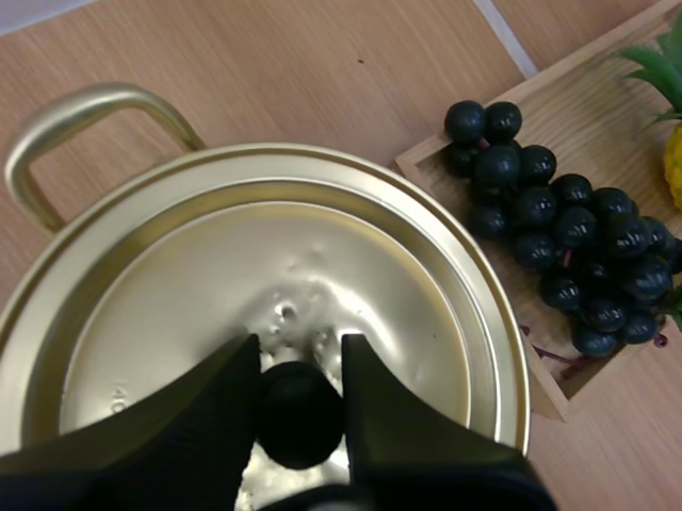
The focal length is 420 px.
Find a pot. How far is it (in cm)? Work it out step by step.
Position in the image: (302, 245)
Opposite edges: (32, 267), (489, 266)
Span in pixels = √((489 - 32)² + (267 - 266)²) = 457 px
Real span ≈ 14.6 cm
Distance = focal length × real span / span in pixels = 420 × 14.6 / 457 = 13.4 cm
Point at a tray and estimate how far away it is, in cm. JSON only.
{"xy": [590, 114], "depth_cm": 26.4}
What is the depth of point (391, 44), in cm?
24.4
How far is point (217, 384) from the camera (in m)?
0.092
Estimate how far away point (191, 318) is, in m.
0.134
